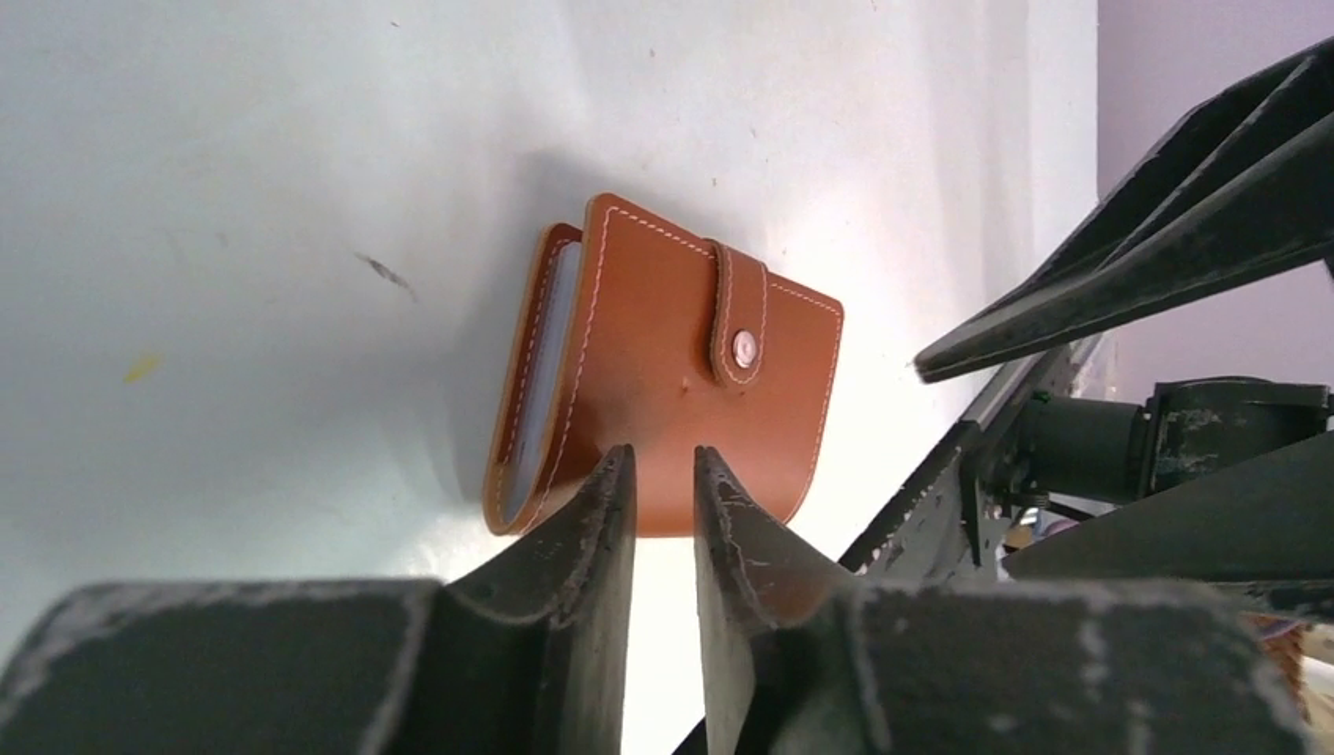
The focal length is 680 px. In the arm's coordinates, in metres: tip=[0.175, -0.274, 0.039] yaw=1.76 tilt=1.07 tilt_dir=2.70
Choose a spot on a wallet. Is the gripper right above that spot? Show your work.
Wallet: pixel (674, 357)
Going straight down, the gripper lands at: (569, 443)
Gap right in the image ≈ 0.013 m
Gap up in the image ≈ 0.022 m
Image right, in the arm's axes = (cos(yaw), sin(yaw)) = (cos(1.76), sin(1.76)) = (-0.188, 0.982)
Image up, in the arm's axes = (-sin(yaw), cos(yaw)) = (-0.982, -0.188)
Move = gap right × image right + gap up × image up = 0.013 × (-0.188, 0.982) + 0.022 × (-0.982, -0.188) = (-0.024, 0.009) m
Goal = tip + move = (0.175, -0.274) + (-0.024, 0.009) = (0.151, -0.265) m
Distance to move = √((-0.024)² + 0.009²) = 0.026 m
Lined up (within 0.02 m)? 0.026 ≥ 0.02, so no
